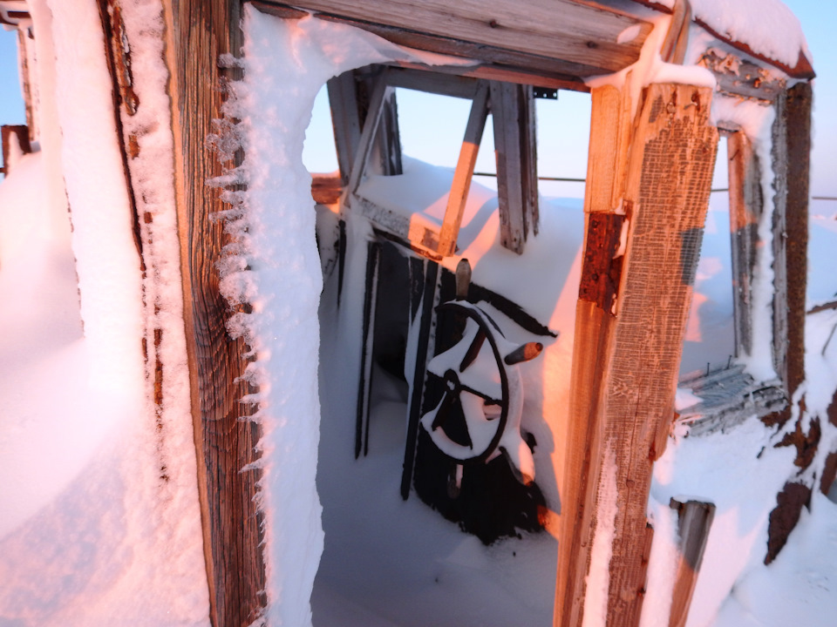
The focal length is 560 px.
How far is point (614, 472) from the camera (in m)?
1.085
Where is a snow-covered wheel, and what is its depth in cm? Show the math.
Pixel: (480, 395)
Edges: (473, 305), (486, 461)
Size in the image = √((486 - 473)² + (461 - 305)²) = 157 px
Actual size ≈ 49.5 cm
Depth = focal length · actual size / size in the image = 560 · 49.5 / 157 = 176.6 cm
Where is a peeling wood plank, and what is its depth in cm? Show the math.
Pixel: (743, 232)
Edges: (741, 131), (743, 354)
Size in the image = √((743 - 741)² + (354 - 131)²) = 223 px
Actual size ≈ 57.9 cm
Depth = focal length · actual size / size in the image = 560 · 57.9 / 223 = 145.4 cm
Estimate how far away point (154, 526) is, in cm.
81.0
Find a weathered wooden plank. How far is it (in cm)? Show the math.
Pixel: (794, 221)
Edges: (792, 396), (794, 85)
Size in the image = √((794 - 792)² + (396 - 85)²) = 311 px
Actual size ≈ 80.8 cm
Depth = focal length · actual size / size in the image = 560 · 80.8 / 311 = 145.5 cm
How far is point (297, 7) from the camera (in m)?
0.767
